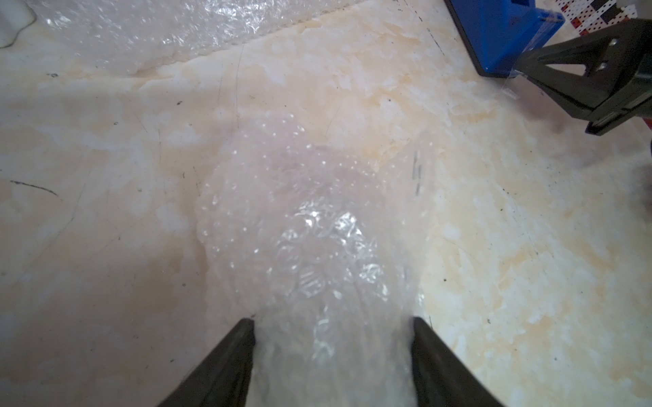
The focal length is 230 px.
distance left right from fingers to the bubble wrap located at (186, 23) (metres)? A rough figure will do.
Left 0.10 m.
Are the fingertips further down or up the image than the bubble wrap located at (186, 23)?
Down.
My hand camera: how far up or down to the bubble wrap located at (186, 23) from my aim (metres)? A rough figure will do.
Up 0.12 m.
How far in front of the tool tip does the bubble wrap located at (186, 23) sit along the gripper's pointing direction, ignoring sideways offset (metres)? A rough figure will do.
0.13 m.
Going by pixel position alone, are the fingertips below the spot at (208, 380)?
No.
